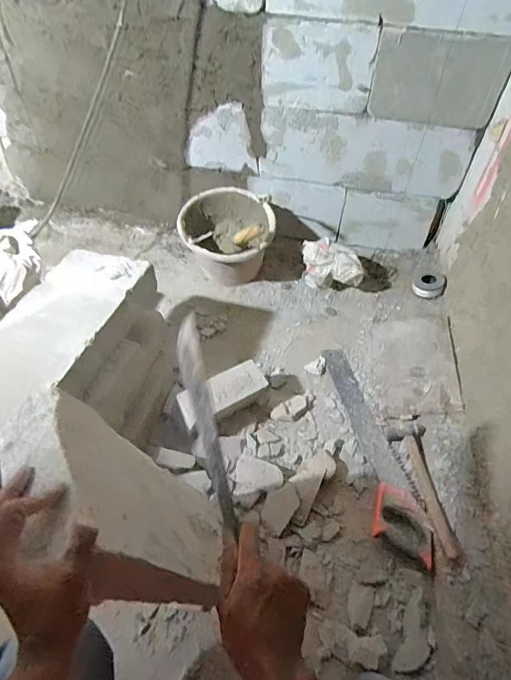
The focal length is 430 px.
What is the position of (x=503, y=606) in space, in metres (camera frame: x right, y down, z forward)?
(0.410, 0.441, 0.715)

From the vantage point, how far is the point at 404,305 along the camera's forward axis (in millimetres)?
1286

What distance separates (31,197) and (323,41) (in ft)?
3.491

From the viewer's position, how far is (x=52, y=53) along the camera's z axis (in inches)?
45.97

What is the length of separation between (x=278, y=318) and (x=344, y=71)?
2.131 ft

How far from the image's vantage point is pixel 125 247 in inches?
57.75

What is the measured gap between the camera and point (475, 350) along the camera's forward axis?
0.977 meters

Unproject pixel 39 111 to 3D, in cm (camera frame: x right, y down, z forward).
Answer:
(-65.4, -69.4, 130.9)

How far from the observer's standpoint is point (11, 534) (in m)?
0.373

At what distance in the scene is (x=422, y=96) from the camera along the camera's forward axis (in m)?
1.097

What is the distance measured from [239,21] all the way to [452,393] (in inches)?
40.55

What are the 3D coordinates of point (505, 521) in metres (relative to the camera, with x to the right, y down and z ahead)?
(0.440, 0.319, 0.759)

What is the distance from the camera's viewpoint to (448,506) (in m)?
0.852

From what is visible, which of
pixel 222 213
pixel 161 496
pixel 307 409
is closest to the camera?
pixel 161 496

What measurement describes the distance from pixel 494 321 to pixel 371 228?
23.06 inches

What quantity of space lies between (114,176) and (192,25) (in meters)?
0.504

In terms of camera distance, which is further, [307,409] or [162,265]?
[162,265]

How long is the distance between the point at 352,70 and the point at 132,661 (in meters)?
1.331

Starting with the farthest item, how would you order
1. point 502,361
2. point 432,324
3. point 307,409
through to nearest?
point 432,324 → point 307,409 → point 502,361

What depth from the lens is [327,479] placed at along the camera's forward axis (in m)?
0.925

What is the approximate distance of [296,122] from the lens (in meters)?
1.184

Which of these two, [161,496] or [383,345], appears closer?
[161,496]

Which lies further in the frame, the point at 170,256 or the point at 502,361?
the point at 170,256
